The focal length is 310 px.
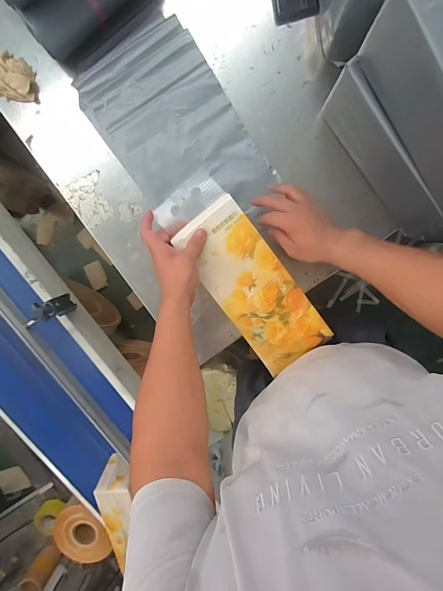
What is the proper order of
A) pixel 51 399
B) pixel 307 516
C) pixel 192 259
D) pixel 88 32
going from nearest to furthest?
pixel 307 516, pixel 192 259, pixel 88 32, pixel 51 399

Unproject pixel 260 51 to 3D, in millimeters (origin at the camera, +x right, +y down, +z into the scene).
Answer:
(73, -454, 580)

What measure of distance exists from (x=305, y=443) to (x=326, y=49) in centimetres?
64.0

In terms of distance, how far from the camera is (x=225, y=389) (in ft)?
4.072

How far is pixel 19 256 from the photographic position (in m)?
0.800

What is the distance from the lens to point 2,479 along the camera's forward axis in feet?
5.450

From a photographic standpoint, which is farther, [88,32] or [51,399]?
[51,399]

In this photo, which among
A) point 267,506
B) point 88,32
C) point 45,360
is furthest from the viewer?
point 45,360

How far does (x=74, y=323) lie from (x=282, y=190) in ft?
2.128

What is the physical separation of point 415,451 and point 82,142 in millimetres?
700

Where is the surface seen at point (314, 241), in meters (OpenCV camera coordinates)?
(0.148, -0.087, 0.497)

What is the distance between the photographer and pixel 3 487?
1.660m

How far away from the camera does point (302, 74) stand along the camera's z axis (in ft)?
1.898

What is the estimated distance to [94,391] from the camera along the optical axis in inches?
32.70

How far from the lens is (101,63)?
1.935 feet

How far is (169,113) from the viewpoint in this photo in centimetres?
59.6

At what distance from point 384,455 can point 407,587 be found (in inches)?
3.13

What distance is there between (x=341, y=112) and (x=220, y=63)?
9.57 inches

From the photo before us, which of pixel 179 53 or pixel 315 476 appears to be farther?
pixel 179 53

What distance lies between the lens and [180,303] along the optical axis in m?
0.489

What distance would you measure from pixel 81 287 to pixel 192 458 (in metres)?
1.280

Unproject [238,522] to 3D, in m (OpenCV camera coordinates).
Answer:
(0.014, 0.179, 0.245)

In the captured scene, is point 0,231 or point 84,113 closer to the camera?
point 84,113
